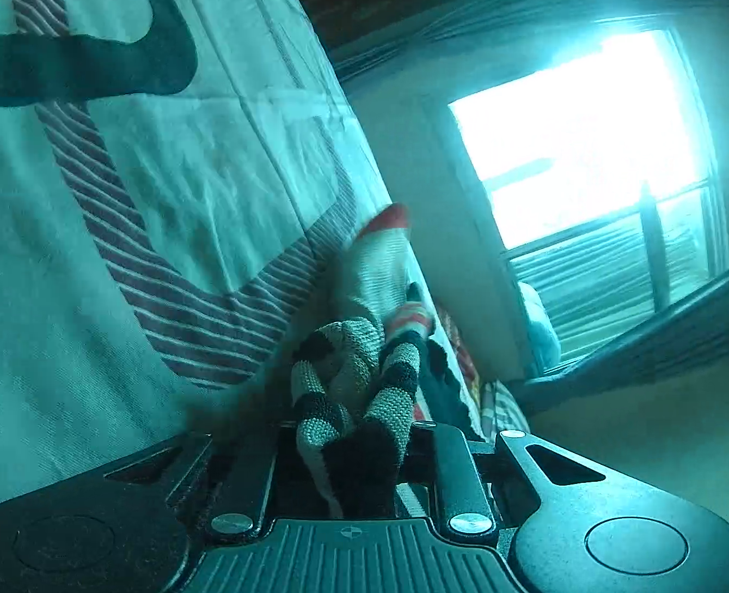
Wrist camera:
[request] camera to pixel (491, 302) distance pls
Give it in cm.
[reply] Approximately 200.6 cm.
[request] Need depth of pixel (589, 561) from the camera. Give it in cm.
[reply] Approximately 4.9 cm.
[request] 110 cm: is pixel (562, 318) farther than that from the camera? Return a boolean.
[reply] True
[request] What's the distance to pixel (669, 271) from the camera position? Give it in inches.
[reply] Approximately 73.4 in.
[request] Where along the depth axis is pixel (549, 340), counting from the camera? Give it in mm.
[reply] Approximately 2408 mm.
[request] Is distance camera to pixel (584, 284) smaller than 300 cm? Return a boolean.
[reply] True
